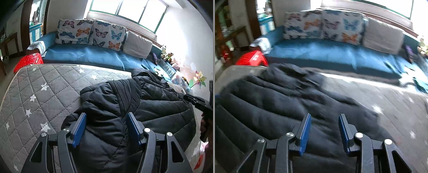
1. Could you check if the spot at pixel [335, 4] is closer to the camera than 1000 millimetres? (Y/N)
N.
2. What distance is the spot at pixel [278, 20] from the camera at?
Roughly 1480 millimetres from the viewpoint.
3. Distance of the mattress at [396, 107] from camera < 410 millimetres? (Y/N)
Y.
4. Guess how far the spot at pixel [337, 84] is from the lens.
Roughly 265 millimetres.
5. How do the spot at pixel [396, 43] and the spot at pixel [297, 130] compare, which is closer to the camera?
Pretty sure it's the spot at pixel [297, 130].
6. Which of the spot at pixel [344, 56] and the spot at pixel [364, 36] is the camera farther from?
Looks like the spot at pixel [364, 36].
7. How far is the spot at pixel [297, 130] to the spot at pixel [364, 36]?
Around 1521 millimetres, point to point.
